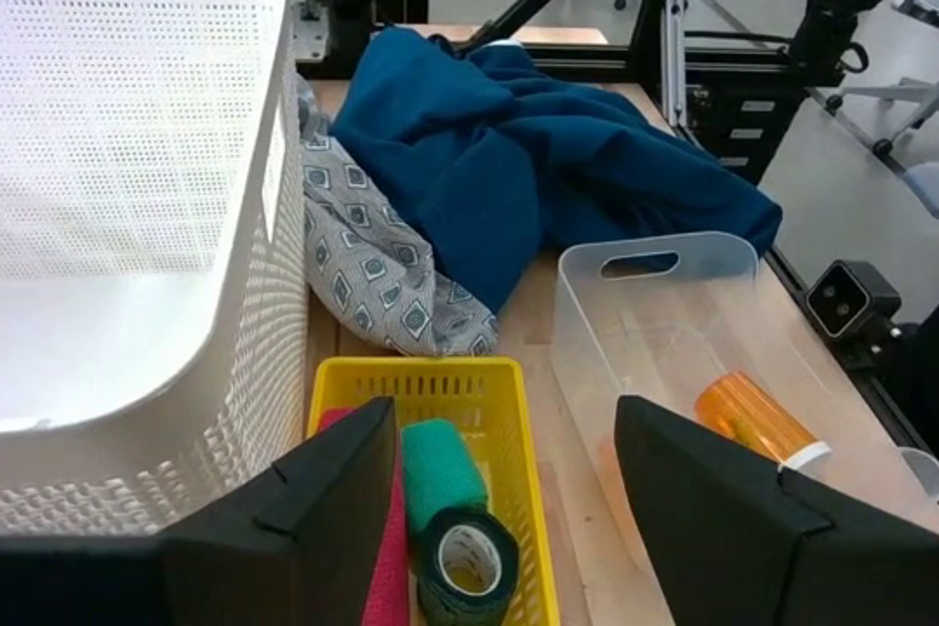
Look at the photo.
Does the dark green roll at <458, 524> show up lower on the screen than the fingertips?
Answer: Yes.
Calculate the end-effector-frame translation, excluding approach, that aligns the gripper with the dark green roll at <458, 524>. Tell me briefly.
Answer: 0.4 in left and 4.7 in down.
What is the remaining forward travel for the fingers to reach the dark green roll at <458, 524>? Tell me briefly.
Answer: Roughly 4.3 in.
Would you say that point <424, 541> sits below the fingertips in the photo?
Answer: Yes.
